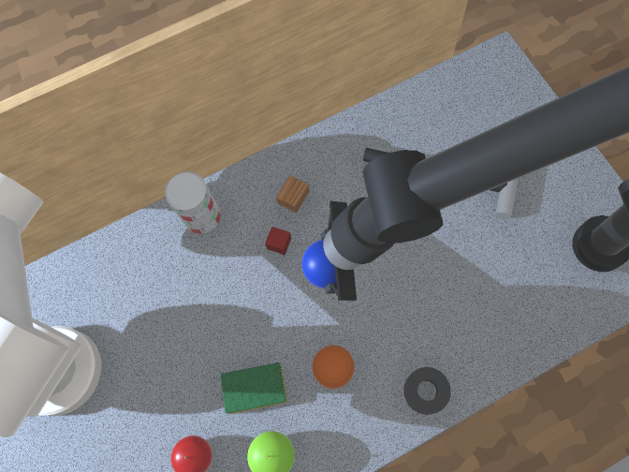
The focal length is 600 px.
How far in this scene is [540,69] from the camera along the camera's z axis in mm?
1850

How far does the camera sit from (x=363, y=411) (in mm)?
951

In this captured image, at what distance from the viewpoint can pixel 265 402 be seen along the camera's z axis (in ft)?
3.089

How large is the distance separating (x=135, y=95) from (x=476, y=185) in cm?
67.9

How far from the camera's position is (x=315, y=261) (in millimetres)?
785

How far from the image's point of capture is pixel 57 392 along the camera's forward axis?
37.56 inches

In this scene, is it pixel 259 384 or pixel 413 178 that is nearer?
pixel 413 178

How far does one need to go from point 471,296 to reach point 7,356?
68.5 centimetres

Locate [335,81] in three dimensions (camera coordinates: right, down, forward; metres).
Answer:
(0.046, -0.334, 1.302)

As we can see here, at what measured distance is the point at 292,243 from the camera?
1.050 m

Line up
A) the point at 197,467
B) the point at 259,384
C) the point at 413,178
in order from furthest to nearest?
the point at 259,384 > the point at 197,467 > the point at 413,178

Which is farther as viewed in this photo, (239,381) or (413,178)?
(239,381)

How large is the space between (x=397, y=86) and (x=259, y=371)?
58.5 centimetres

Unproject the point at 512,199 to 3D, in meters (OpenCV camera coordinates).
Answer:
(0.343, -0.062, 1.029)

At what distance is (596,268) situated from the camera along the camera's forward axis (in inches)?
38.86

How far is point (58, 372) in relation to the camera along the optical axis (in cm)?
88.6

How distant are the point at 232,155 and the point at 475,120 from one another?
54.8cm
